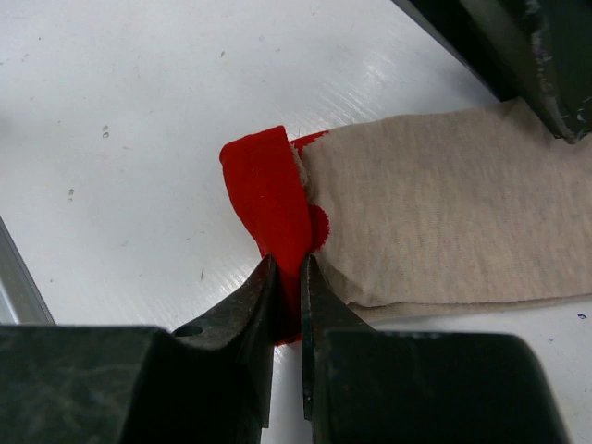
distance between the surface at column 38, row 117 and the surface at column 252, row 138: 18.2 cm
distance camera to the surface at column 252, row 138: 14.8 cm
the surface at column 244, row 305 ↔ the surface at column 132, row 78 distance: 19.2 cm
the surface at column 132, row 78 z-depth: 22.2 cm
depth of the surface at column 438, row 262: 13.9 cm
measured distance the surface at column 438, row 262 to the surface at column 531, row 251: 3.3 cm
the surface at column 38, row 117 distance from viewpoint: 23.7 cm
